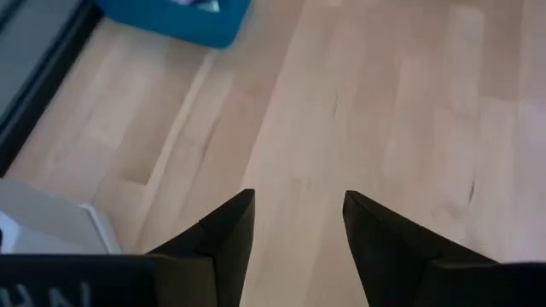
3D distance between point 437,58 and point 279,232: 29 centimetres
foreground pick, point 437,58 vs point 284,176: Point 284,176
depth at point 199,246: 6 centimetres
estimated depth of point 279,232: 27 centimetres
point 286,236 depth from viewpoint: 27 centimetres
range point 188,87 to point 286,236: 20 centimetres
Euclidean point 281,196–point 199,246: 22 centimetres
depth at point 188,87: 32 centimetres
